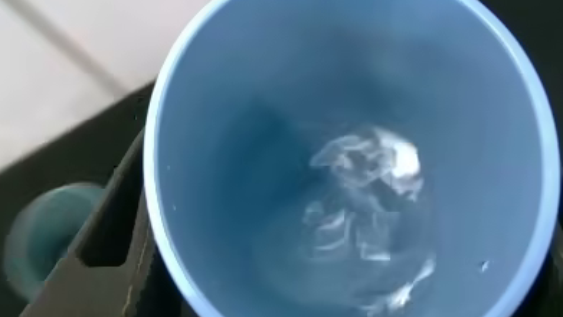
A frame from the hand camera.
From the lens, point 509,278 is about 7.3 centimetres away.
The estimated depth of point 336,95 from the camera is 11.5 centimetres.
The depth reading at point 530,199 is 7.7 centimetres.
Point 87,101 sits 44.5 centimetres from the camera.
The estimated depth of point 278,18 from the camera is 9.4 centimetres.
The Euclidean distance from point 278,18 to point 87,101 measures 39.8 centimetres.
